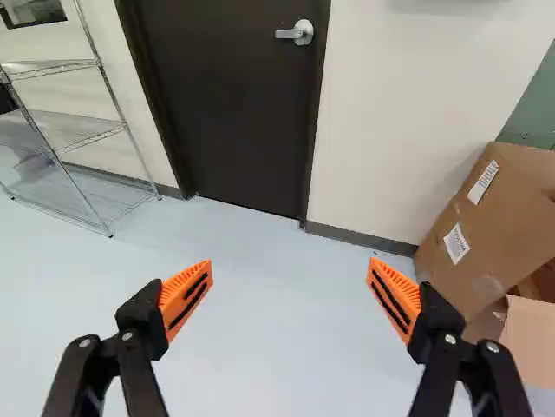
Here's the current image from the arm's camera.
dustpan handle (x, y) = Not in this picture
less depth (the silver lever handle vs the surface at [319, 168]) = The silver lever handle
